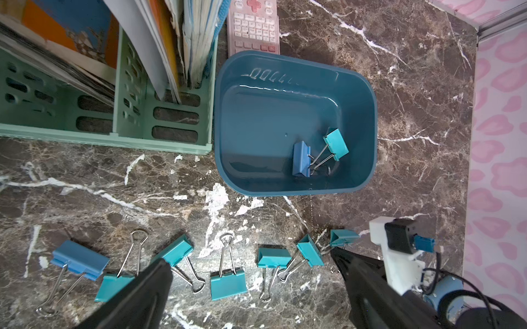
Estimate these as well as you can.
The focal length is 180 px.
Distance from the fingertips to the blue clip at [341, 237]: 29 centimetres.
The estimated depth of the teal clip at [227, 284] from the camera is 27 centimetres.
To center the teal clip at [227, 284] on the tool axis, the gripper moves 4 centimetres to the left and 18 centimetres down.
